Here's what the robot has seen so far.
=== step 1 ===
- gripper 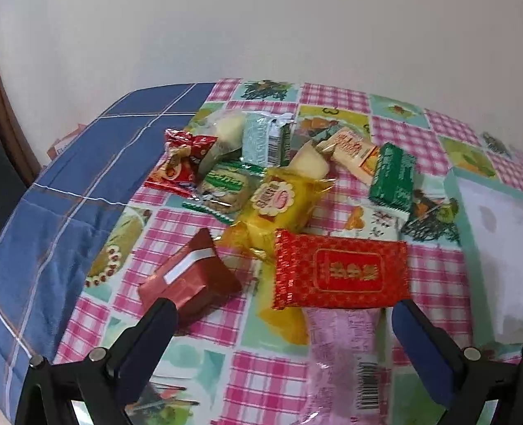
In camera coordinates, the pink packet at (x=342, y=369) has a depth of 125 mm.
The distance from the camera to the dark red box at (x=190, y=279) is 174 mm.
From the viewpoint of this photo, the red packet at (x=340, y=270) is 179 mm away.
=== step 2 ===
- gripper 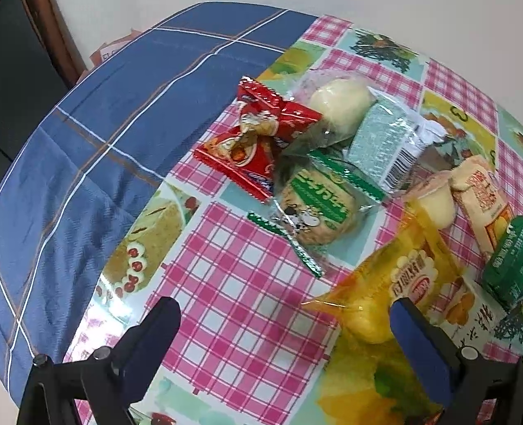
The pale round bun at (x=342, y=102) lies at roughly 174 mm from the camera.
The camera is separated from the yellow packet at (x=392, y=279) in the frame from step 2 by 121 mm.
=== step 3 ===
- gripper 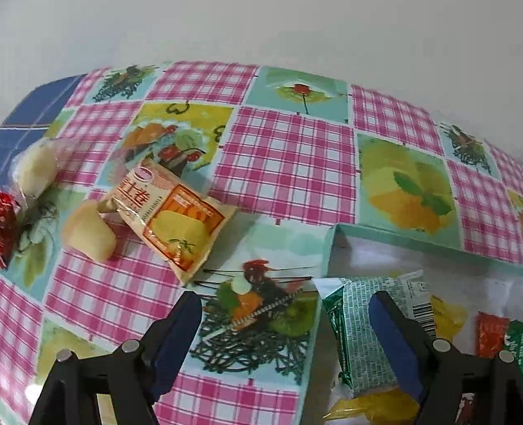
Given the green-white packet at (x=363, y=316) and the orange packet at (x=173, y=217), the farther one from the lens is the orange packet.
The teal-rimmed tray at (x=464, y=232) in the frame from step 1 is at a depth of 211 mm.
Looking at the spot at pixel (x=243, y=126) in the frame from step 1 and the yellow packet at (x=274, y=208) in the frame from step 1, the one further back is the spot at pixel (x=243, y=126) in the frame from step 1.
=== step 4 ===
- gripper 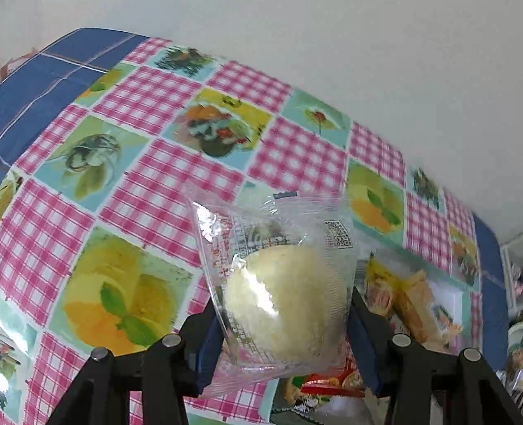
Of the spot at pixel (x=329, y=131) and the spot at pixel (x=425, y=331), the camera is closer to the spot at pixel (x=425, y=331).
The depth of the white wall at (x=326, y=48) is 340 mm.
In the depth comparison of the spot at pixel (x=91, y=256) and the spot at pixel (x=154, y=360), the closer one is the spot at pixel (x=154, y=360).
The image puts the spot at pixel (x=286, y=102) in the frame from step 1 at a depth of 405 mm.
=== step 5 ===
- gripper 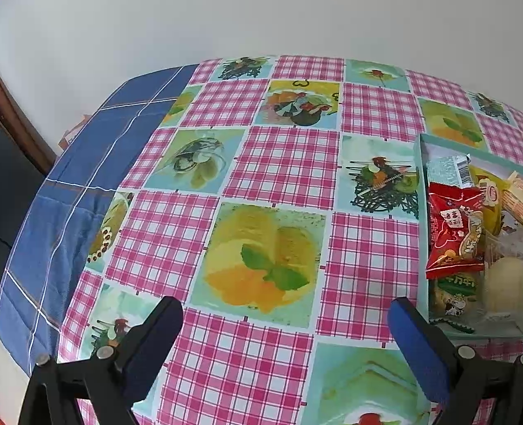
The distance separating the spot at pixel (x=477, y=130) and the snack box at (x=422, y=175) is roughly 206 mm.
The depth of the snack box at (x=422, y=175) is 223 mm.
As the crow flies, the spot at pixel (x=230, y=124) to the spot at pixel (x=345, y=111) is 167 mm.
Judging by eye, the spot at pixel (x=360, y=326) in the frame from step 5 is 188 mm from the camera.
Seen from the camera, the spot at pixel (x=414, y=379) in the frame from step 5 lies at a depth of 150 mm.
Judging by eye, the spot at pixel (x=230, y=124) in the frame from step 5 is 356 mm from the camera.
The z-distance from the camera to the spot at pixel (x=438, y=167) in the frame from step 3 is 232 mm.
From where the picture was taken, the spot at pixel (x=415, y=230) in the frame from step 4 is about 346 mm away.
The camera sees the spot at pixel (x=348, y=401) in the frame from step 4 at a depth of 198 mm.
